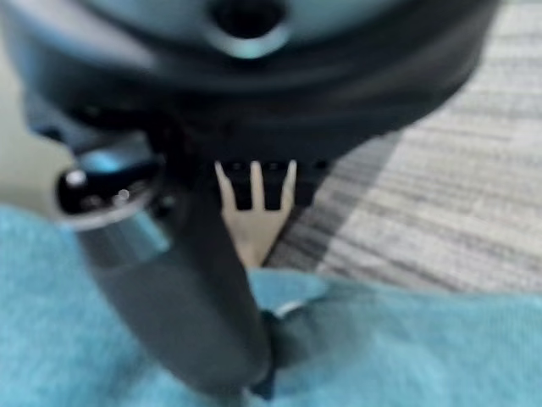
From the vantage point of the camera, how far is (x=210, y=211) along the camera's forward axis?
0.080m

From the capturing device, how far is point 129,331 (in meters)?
0.081

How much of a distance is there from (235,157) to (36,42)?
44 mm

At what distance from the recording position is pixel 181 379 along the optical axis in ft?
0.331

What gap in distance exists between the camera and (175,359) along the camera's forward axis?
0.093 metres

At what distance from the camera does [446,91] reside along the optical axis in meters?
0.055

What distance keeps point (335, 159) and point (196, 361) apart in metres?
0.088

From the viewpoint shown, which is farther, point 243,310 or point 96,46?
point 243,310

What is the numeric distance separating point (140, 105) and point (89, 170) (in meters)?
0.023

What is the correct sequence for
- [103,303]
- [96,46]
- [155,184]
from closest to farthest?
[96,46]
[155,184]
[103,303]

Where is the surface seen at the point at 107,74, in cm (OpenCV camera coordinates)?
(-2.9, -2.5, 4.6)

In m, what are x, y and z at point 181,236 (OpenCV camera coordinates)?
(-0.024, 0.007, 0.068)

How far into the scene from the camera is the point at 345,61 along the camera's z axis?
0.046 meters

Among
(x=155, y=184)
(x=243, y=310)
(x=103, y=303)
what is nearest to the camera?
(x=155, y=184)

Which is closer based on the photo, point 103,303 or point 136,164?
point 136,164

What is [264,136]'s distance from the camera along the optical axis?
6.2cm

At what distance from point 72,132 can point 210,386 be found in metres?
0.106

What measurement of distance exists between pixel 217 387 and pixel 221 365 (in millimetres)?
17

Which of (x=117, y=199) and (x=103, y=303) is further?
(x=103, y=303)

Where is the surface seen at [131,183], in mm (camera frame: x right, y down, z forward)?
(-36, -7, 66)

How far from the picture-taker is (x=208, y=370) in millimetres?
102

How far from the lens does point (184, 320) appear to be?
0.082m
